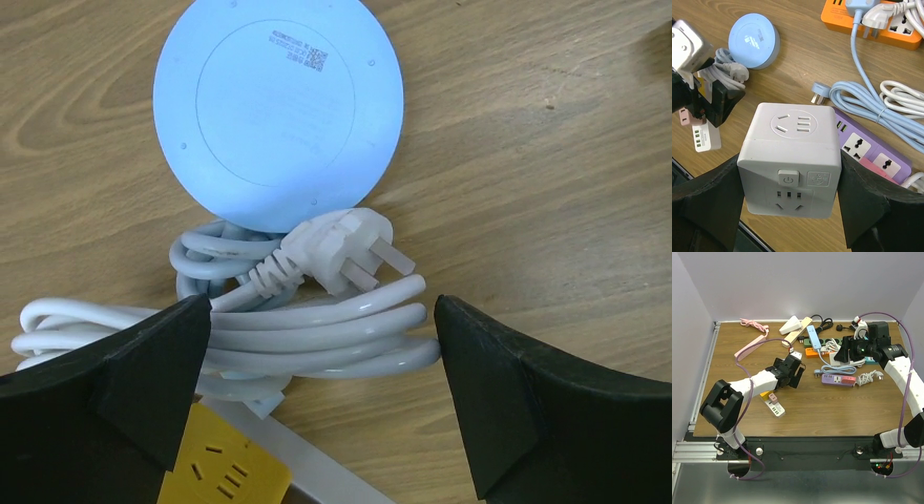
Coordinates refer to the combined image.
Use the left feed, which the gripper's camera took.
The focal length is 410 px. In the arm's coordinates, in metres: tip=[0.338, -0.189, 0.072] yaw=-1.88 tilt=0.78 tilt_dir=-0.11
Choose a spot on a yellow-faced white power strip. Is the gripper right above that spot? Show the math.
Yellow-faced white power strip: pixel (226, 470)
Going straight down, the gripper lands at: (323, 302)
Gap right in the picture: about -0.044 m
Gap up in the picture: about -0.076 m
Picture right, in the arm's axes = (cos(yaw), sin(yaw)) = (cos(-1.88), sin(-1.88)) = (-0.304, -0.953)
Picture up, in the arm's axes = (-sin(yaw), cos(yaw)) = (0.953, -0.304)
Move = gap right * picture right + gap up * picture up = -0.044 * (-0.304, -0.953) + (-0.076) * (0.953, -0.304) = (-0.059, 0.065) m
Goal = tip + move = (0.338, -0.189) + (-0.059, 0.065) = (0.279, -0.124) m
Length of the move = sqrt((-0.059)^2 + 0.065^2) = 0.088 m
Lined up (within 0.02 m)? 0.088 >= 0.02, so no
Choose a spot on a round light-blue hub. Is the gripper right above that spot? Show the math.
Round light-blue hub: pixel (278, 105)
Going straight down, the gripper lands at: (323, 302)
Gap right in the picture: about -0.022 m
Gap up in the picture: about 0.074 m
Picture right, in the arm's axes = (cos(yaw), sin(yaw)) = (cos(-1.88), sin(-1.88)) = (-0.304, -0.953)
Picture up, in the arm's axes = (-sin(yaw), cos(yaw)) = (0.953, -0.304)
Move = gap right * picture right + gap up * picture up = -0.022 * (-0.304, -0.953) + 0.074 * (0.953, -0.304) = (0.077, -0.002) m
Goal = tip + move = (0.338, -0.189) + (0.077, -0.002) = (0.415, -0.191) m
Length of the move = sqrt(0.077^2 + (-0.002)^2) = 0.077 m
Lined up (within 0.02 m)? 0.077 >= 0.02, so no
